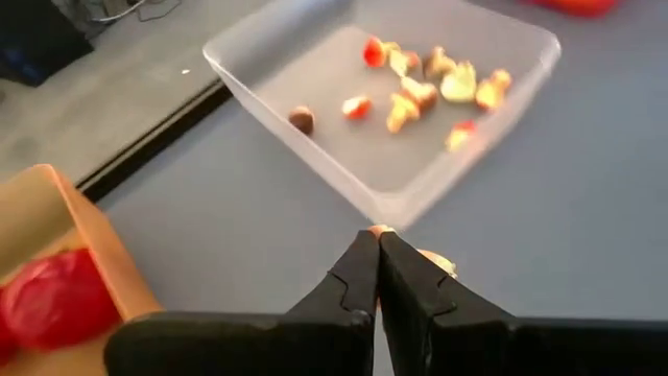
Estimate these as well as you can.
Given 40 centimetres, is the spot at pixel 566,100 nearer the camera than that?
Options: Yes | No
Yes
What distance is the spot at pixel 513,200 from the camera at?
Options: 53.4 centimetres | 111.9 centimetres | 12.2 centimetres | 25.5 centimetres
25.5 centimetres
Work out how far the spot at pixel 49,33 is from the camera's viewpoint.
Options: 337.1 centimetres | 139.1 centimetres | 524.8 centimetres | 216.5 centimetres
216.5 centimetres
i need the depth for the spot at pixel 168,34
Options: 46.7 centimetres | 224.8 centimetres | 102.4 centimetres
224.8 centimetres
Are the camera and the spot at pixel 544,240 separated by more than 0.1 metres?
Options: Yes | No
Yes
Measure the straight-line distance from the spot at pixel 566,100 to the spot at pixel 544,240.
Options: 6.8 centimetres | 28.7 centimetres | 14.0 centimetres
14.0 centimetres
